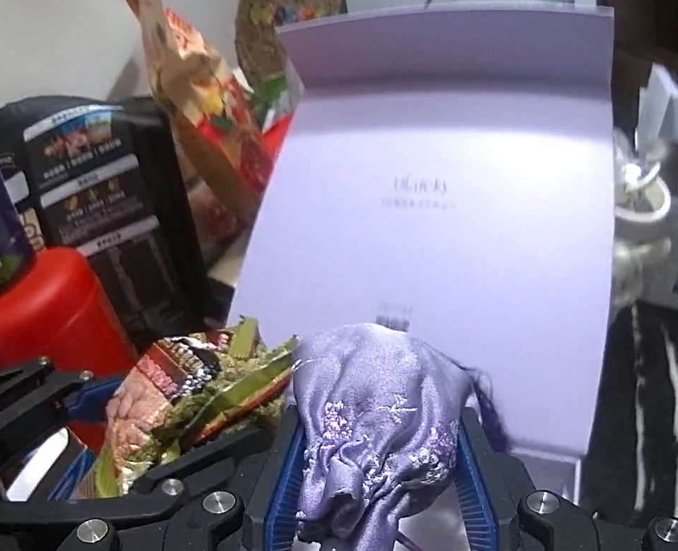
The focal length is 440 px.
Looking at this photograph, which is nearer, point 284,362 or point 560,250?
point 284,362

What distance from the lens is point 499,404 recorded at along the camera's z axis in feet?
0.638

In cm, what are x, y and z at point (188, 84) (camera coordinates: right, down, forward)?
(-10.1, -12.6, 25.8)

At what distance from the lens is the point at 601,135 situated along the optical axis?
21.1cm

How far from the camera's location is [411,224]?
24.3cm

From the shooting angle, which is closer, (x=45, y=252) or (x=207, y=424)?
(x=207, y=424)

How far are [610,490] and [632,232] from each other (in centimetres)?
15.9

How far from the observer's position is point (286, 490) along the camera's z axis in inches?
3.29

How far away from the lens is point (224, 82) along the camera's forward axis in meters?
0.296

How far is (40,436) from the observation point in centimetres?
13.6

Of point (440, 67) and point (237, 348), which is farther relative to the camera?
point (440, 67)

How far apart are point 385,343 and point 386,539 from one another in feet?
0.175

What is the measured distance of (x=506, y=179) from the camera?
0.748ft

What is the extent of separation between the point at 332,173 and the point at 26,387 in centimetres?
21.5

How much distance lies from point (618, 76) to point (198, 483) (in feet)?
3.968

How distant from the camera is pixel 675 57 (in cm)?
80.0

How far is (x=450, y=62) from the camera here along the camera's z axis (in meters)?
0.258

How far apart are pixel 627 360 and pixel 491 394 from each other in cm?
16.7

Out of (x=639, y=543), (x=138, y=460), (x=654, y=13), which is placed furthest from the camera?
(x=654, y=13)

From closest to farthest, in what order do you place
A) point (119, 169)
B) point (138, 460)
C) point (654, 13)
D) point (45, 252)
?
point (138, 460) < point (45, 252) < point (119, 169) < point (654, 13)

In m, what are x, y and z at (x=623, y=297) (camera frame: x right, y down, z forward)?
(0.189, 0.012, 0.248)

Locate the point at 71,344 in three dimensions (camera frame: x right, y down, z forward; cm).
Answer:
(-16.5, 3.9, 23.0)

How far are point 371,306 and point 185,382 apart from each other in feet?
0.390
